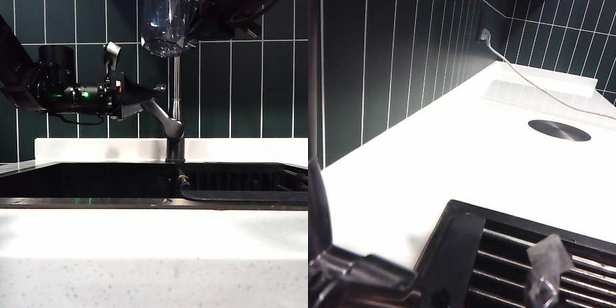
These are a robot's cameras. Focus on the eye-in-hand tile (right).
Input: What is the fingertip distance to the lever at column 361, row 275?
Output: Estimated at 2.8 inches.
